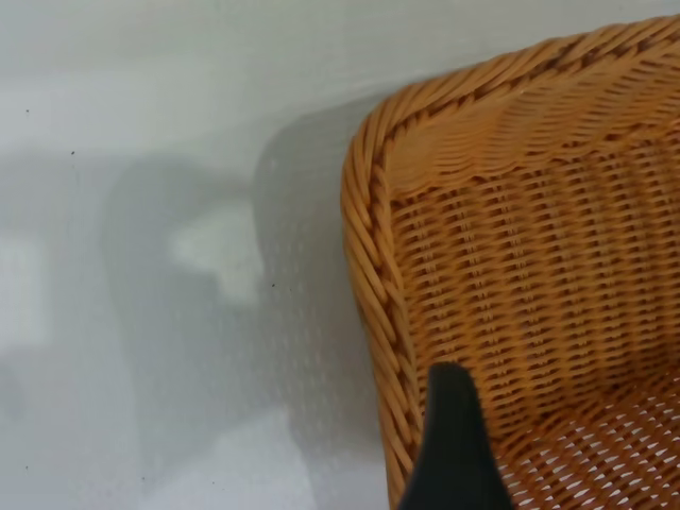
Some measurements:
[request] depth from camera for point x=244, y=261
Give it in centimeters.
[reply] Approximately 24.8 cm.
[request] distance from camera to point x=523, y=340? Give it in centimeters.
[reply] Approximately 27.5 cm.
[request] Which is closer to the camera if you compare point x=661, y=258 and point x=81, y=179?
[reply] Point x=81, y=179.
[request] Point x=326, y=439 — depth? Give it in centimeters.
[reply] Approximately 25.8 cm.
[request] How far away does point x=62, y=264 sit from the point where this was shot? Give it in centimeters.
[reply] Approximately 22.7 cm.
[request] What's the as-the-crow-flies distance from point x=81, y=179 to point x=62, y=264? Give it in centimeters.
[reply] Approximately 3.0 cm.
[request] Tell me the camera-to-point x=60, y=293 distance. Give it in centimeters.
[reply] Approximately 22.7 cm.
